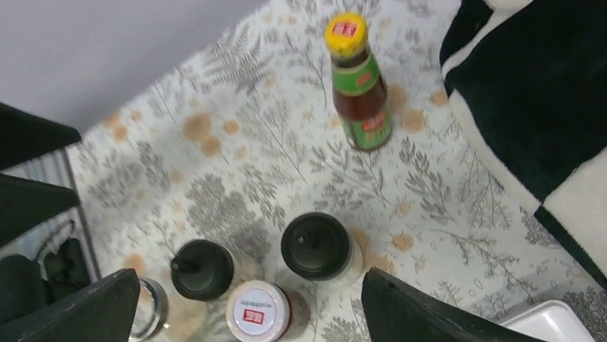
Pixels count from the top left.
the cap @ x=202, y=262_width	6.1 centimetres
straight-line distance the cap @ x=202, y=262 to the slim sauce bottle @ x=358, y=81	22.0 centimetres
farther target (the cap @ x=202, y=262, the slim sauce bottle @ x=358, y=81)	the cap
